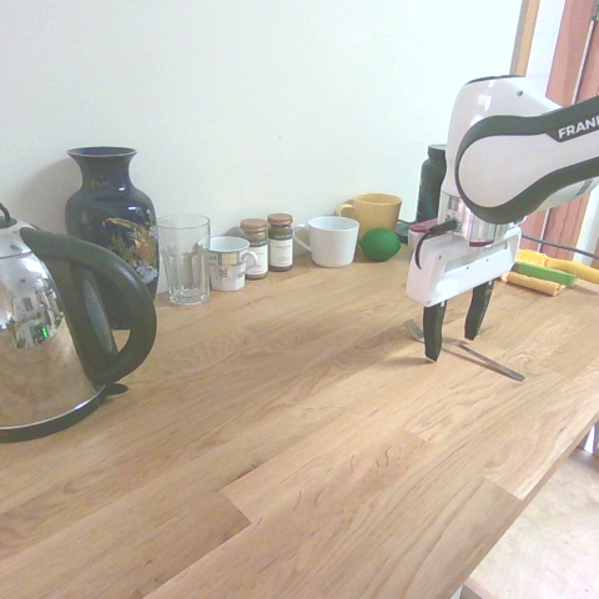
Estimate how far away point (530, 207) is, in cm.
43.9
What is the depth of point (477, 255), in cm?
62.6
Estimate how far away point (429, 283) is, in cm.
57.3
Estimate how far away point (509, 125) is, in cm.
42.7
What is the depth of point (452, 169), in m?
0.575
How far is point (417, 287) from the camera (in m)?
0.583
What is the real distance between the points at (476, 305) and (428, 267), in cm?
16.6
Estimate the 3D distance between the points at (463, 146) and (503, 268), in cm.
26.4
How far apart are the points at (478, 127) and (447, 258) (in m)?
0.171
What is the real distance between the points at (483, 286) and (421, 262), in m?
0.151
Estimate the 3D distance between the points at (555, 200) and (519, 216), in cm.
4.8
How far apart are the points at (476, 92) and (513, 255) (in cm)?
24.4
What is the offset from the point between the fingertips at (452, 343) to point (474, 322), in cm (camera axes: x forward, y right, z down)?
0.9, 3.5, -3.0
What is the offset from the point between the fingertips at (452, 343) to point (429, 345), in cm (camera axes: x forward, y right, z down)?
-3.5, -3.9, -0.2
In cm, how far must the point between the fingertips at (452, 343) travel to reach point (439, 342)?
5.5
